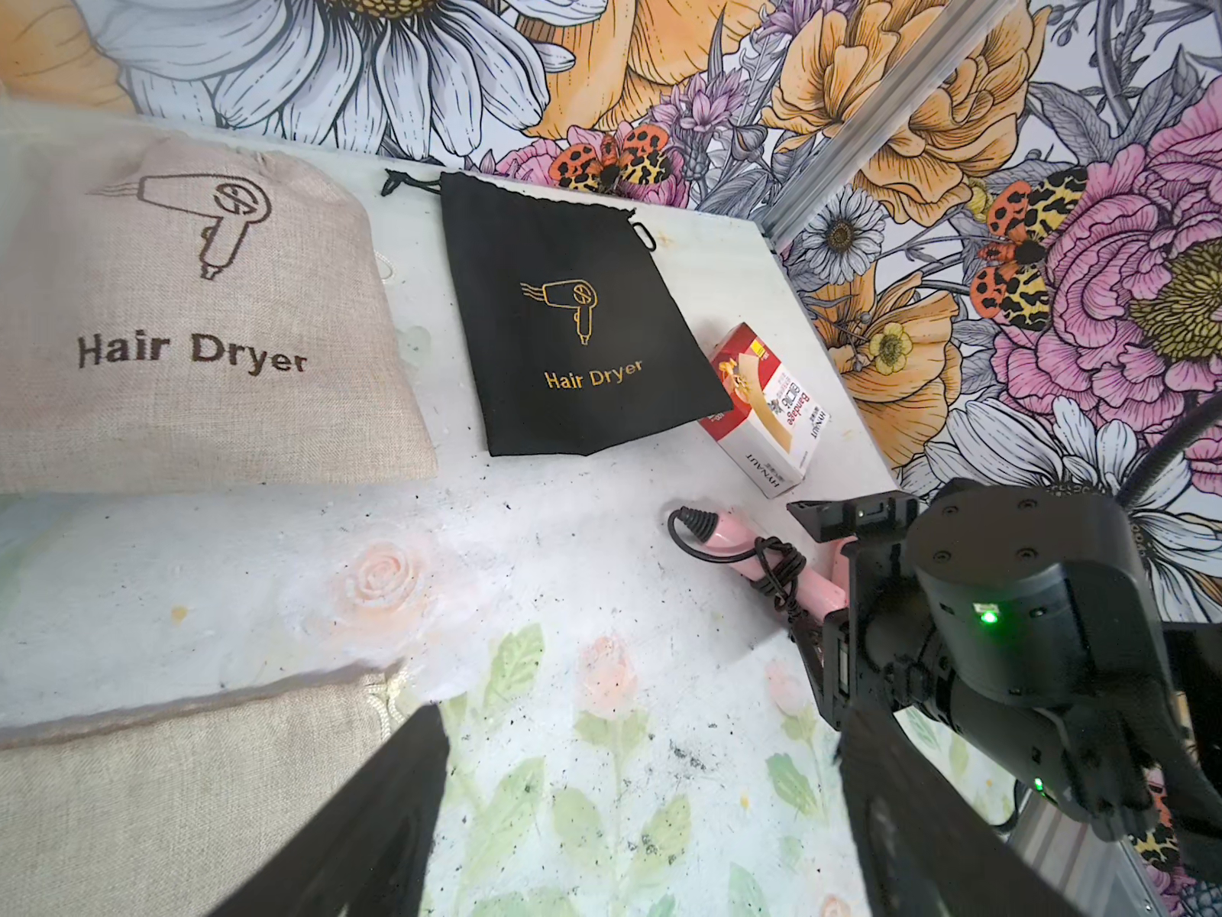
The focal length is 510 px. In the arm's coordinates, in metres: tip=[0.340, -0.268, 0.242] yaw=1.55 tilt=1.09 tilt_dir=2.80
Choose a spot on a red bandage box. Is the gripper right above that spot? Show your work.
Red bandage box: pixel (771, 428)
Where the gripper would land: (421, 758)
Gap right in the picture: about 0.252 m
Gap up in the picture: about 0.253 m
Picture right, in the arm's axes = (cos(yaw), sin(yaw)) = (cos(1.55), sin(1.55)) = (0.021, 1.000)
Picture up, in the arm's axes = (-sin(yaw), cos(yaw)) = (-1.000, 0.021)
Move = gap right * picture right + gap up * picture up = 0.252 * (0.021, 1.000) + 0.253 * (-1.000, 0.021) = (-0.248, 0.257) m
New position = tip + move = (0.340, -0.268) + (-0.248, 0.257) = (0.092, -0.011) m
Length of the move = sqrt((-0.248)^2 + 0.257^2) = 0.357 m
Lined up (within 0.02 m)? 0.357 >= 0.02, so no
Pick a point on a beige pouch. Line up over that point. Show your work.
Beige pouch: pixel (175, 351)
Where the gripper would land: (421, 758)
Gap right in the picture: about -0.145 m
Gap up in the picture: about 0.143 m
Picture right, in the arm's axes = (cos(yaw), sin(yaw)) = (cos(1.55), sin(1.55)) = (0.021, 1.000)
Picture up, in the arm's axes = (-sin(yaw), cos(yaw)) = (-1.000, 0.021)
Move = gap right * picture right + gap up * picture up = -0.145 * (0.021, 1.000) + 0.143 * (-1.000, 0.021) = (-0.146, -0.142) m
New position = tip + move = (0.340, -0.268) + (-0.146, -0.142) = (0.194, -0.410) m
Length of the move = sqrt((-0.146)^2 + (-0.142)^2) = 0.204 m
Lined up to begin with (within 0.02 m)? 0.204 >= 0.02, so no
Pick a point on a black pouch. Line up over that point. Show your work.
Black pouch: pixel (593, 374)
Where the gripper would land: (421, 758)
Gap right in the picture: about 0.082 m
Gap up in the picture: about 0.270 m
Picture right, in the arm's axes = (cos(yaw), sin(yaw)) = (cos(1.55), sin(1.55)) = (0.021, 1.000)
Picture up, in the arm's axes = (-sin(yaw), cos(yaw)) = (-1.000, 0.021)
Move = gap right * picture right + gap up * picture up = 0.082 * (0.021, 1.000) + 0.270 * (-1.000, 0.021) = (-0.268, 0.088) m
New position = tip + move = (0.340, -0.268) + (-0.268, 0.088) = (0.072, -0.180) m
Length of the move = sqrt((-0.268)^2 + 0.088^2) = 0.282 m
Lined up to begin with (within 0.02 m)? 0.282 >= 0.02, so no
